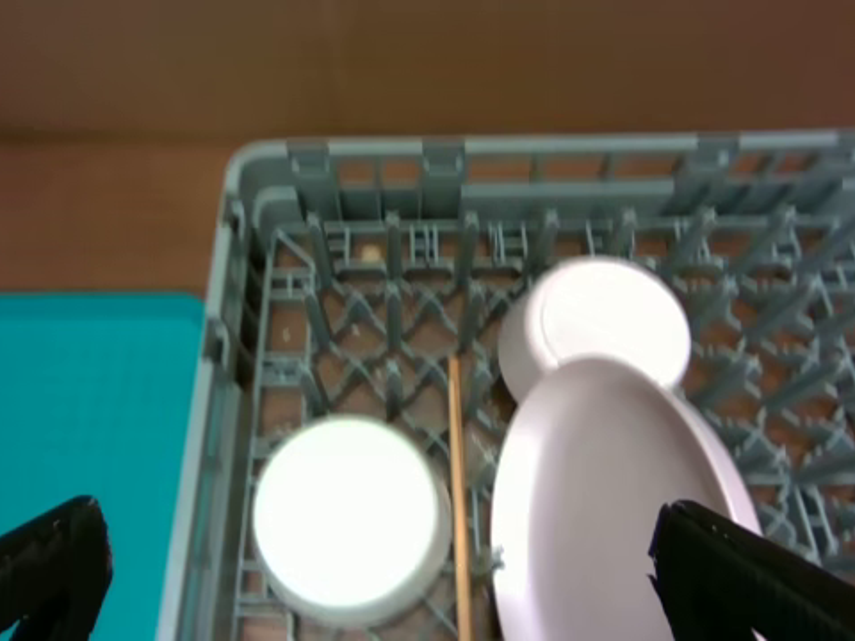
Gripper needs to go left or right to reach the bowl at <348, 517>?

I'm going with left.

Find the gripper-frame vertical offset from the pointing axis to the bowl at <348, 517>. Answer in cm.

The gripper's vertical error to the bowl at <348, 517>, expressed in its own frame, is 14.9 cm down.

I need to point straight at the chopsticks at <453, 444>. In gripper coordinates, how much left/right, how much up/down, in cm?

The gripper should go 4.7 cm to the right and 16.9 cm down.

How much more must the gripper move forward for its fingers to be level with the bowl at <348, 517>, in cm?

About 16.0 cm along the axis.

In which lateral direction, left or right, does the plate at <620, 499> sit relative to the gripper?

Right.

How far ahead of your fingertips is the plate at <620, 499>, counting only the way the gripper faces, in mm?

Estimated 151 mm.

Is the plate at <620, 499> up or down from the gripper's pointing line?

To aim directly at the plate at <620, 499>, the end effector must shift, in its own frame, down.

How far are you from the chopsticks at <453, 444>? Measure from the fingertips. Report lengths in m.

That's about 0.304 m.

